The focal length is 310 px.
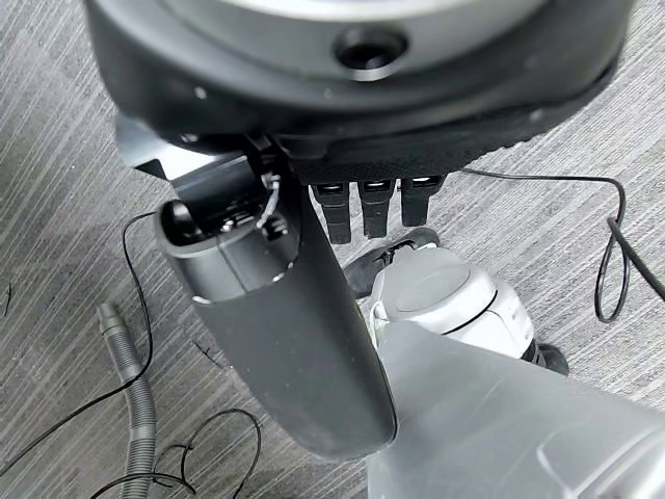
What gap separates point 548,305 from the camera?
1.680 ft

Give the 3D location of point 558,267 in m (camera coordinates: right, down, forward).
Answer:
(0.362, 0.012, 0.502)

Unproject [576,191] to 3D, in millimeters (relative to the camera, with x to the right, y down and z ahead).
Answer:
(374, -104, 480)

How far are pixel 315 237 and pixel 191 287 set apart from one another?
29 mm

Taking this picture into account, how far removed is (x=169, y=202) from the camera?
2.70 inches

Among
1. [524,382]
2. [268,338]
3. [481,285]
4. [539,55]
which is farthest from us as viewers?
[481,285]

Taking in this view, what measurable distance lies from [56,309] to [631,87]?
3.641ft

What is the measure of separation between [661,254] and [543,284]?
0.547 feet

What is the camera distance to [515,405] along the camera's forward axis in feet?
0.354

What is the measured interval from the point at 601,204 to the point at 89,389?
1036 millimetres

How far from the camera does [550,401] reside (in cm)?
10.4

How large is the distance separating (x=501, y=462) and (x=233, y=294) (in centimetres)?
9.4

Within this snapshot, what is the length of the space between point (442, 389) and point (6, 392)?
3.526 feet

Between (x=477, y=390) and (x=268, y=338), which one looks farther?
(x=477, y=390)

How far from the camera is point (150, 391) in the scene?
0.612m

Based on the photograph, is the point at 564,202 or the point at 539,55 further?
the point at 564,202

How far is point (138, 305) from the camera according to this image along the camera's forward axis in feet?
2.074

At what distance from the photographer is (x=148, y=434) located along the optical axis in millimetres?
559

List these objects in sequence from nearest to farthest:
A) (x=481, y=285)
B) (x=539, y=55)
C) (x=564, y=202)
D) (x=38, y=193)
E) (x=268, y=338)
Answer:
1. (x=539, y=55)
2. (x=268, y=338)
3. (x=481, y=285)
4. (x=564, y=202)
5. (x=38, y=193)

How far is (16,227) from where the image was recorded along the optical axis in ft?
2.179

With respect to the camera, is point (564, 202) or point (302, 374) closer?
point (302, 374)

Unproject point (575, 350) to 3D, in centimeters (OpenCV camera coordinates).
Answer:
(39.9, 14.9, 51.4)

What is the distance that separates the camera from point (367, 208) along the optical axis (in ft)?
0.510
